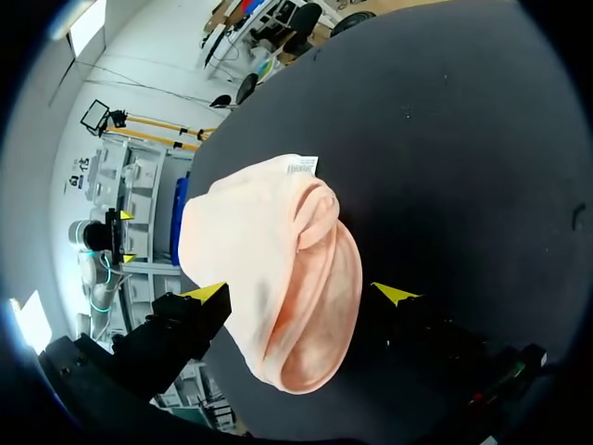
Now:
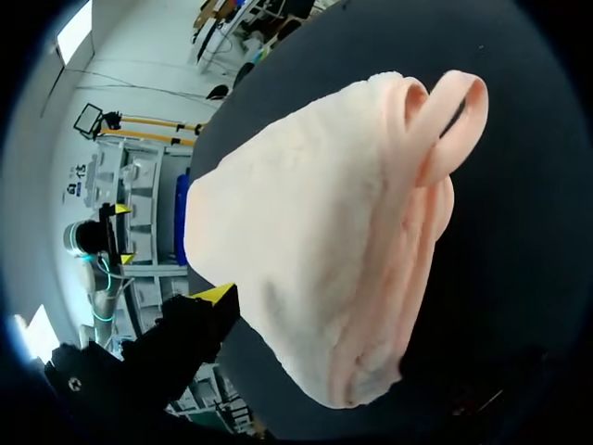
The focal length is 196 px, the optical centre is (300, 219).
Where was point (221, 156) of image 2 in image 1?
[213, 180]
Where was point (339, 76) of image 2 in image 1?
[295, 138]
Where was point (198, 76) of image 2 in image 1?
[205, 81]
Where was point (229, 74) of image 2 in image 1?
[234, 81]
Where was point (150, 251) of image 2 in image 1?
[146, 249]
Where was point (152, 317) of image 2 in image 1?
[143, 313]
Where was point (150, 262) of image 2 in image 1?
[145, 260]
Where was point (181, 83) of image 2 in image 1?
[187, 87]
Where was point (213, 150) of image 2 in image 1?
[208, 172]
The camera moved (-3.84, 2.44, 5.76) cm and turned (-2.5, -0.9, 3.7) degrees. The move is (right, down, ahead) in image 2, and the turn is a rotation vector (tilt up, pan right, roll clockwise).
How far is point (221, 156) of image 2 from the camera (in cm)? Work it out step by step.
Same point in image 1: (213, 180)
Lens distortion: too large to triangulate
Estimated depth ≈ 32.2 cm
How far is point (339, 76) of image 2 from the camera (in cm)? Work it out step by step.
Same point in image 1: (295, 138)
Lens distortion: too large to triangulate
Estimated depth ≈ 12.0 cm
